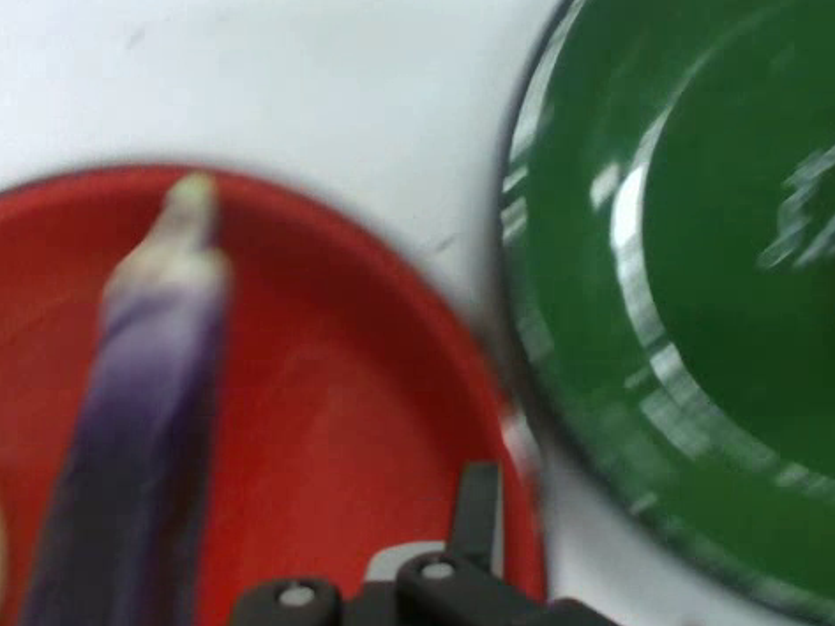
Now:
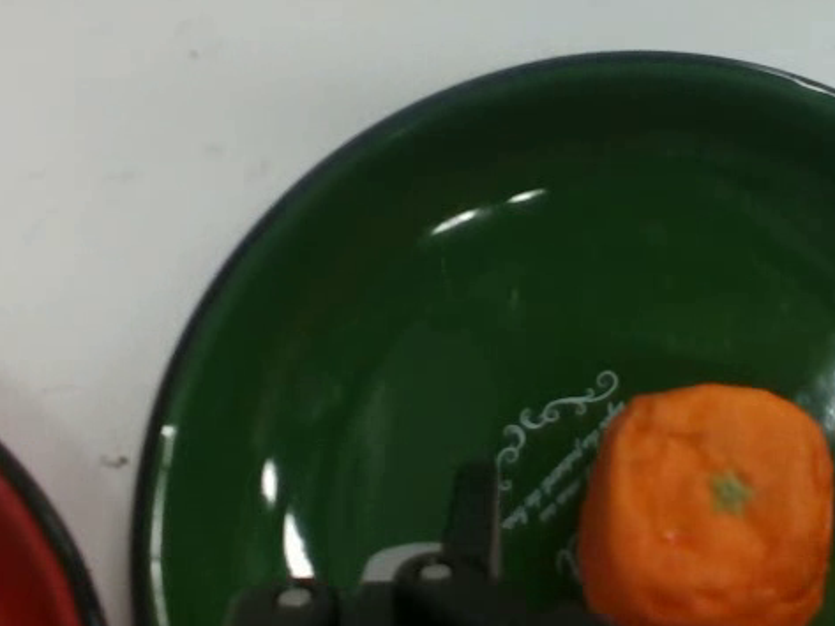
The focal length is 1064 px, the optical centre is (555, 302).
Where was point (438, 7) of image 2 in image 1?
out of view
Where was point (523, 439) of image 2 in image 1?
[802, 189]
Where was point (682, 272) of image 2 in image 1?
out of view
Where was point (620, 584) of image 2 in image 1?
out of view
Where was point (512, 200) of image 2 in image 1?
out of view
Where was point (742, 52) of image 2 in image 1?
out of view
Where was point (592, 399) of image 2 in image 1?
out of view
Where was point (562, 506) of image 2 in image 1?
out of view
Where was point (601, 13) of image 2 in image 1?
out of view
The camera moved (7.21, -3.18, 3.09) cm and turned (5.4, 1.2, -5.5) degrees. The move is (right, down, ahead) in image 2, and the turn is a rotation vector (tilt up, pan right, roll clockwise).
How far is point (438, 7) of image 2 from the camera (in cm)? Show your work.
Same point in image 1: out of view, so can't triangulate
Depth by eye ≈ 32.2 cm
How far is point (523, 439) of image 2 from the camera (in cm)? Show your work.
Same point in image 1: (802, 189)
Lens distortion: small
Without the rotation = (802, 189) rotated by (-5.4, -1.2, 5.5) degrees = (782, 313)
Shift in x = 782 - 523 = 259 px
Pixels from centre = 782 - 555 = 227 px
Depth = (focal length × move right - pixels from centre × move ahead) / shift = (1064 × 7.21 - 227 × 3.09) / 259 = (7671.44 - 701.43) / 259 = 6970.01 / 259 = 26.9 cm
